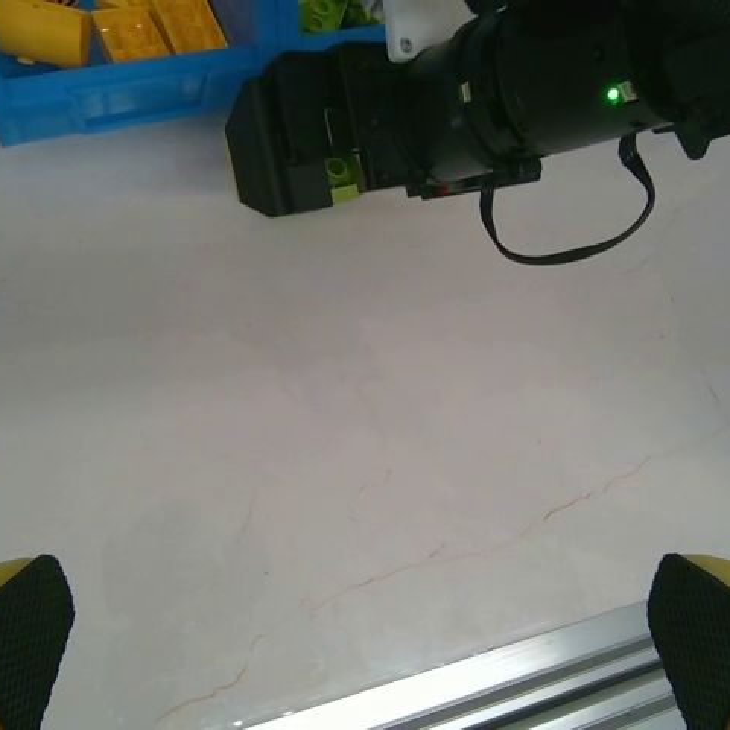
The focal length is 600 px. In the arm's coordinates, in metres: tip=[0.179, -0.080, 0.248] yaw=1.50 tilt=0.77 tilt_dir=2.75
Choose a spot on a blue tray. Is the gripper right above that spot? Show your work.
Blue tray: pixel (34, 102)
Going straight down, the gripper lands at: (226, 548)
Gap right in the picture ≈ -0.106 m
Gap up in the picture ≈ 0.212 m
Picture right, in the arm's axes = (cos(yaw), sin(yaw)) = (cos(1.50), sin(1.50)) = (0.071, 0.997)
Picture up, in the arm's axes = (-sin(yaw), cos(yaw)) = (-0.997, 0.071)
Move = gap right * picture right + gap up * picture up = -0.106 * (0.071, 0.997) + 0.212 * (-0.997, 0.071) = (-0.219, -0.091) m
Goal = tip + move = (0.179, -0.080) + (-0.219, -0.091) = (-0.040, -0.171) m
Distance to move = sqrt((-0.219)^2 + (-0.091)^2) = 0.237 m
Lined up (within 0.02 m)? 0.237 >= 0.02, so no
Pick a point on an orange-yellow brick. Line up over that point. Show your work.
Orange-yellow brick: pixel (186, 22)
Going straight down, the gripper lands at: (226, 548)
Gap right in the picture ≈ -0.039 m
Gap up in the picture ≈ 0.302 m
Picture right, in the arm's axes = (cos(yaw), sin(yaw)) = (cos(1.50), sin(1.50)) = (0.071, 0.997)
Picture up, in the arm's axes = (-sin(yaw), cos(yaw)) = (-0.997, 0.071)
Move = gap right * picture right + gap up * picture up = -0.039 * (0.071, 0.997) + 0.302 * (-0.997, 0.071) = (-0.304, -0.017) m
Goal = tip + move = (0.179, -0.080) + (-0.304, -0.017) = (-0.125, -0.097) m
Distance to move = sqrt((-0.304)^2 + (-0.017)^2) = 0.304 m
Lined up before the move (within 0.02 m)? 0.304 >= 0.02, so no
